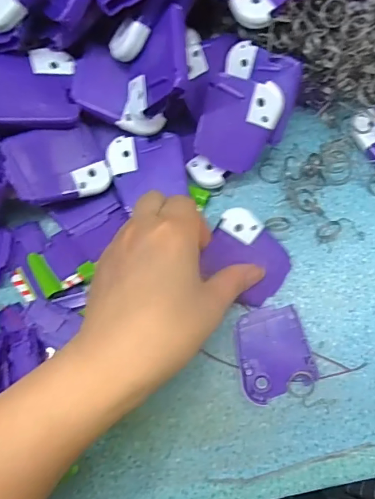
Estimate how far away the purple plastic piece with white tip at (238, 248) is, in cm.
30.4
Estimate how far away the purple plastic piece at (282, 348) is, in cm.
31.0
